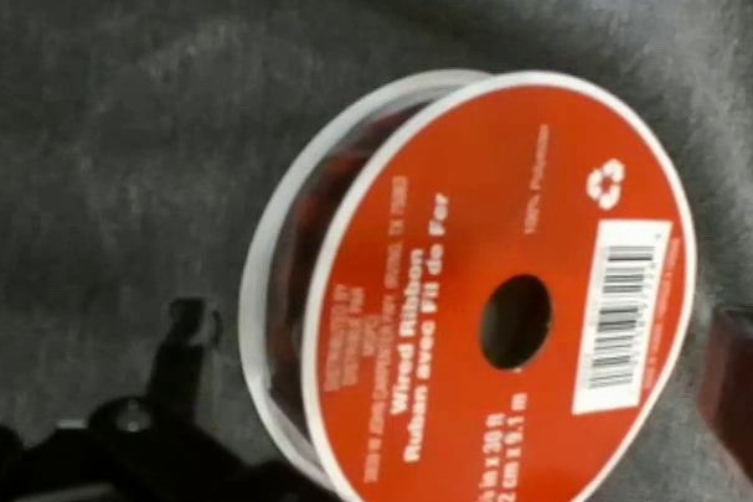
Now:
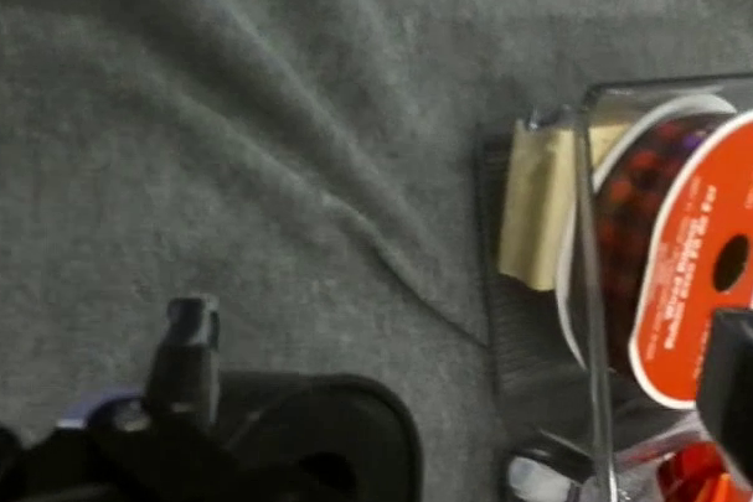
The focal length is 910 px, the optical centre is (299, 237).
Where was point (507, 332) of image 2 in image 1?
out of view
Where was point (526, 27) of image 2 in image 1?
out of view
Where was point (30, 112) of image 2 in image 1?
hidden
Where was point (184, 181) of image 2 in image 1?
hidden
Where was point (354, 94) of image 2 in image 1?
out of view
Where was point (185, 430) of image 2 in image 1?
on the gripper
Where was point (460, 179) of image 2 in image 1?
out of view
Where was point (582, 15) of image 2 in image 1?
out of view
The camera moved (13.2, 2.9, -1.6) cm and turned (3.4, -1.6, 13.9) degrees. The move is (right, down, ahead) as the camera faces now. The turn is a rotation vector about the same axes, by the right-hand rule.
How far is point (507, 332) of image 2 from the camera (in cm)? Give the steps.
Same point in image 1: out of view, so can't triangulate
Estimated depth: about 30.9 cm
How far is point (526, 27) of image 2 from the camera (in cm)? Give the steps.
Same point in image 1: out of view, so can't triangulate
Estimated depth: about 31.0 cm
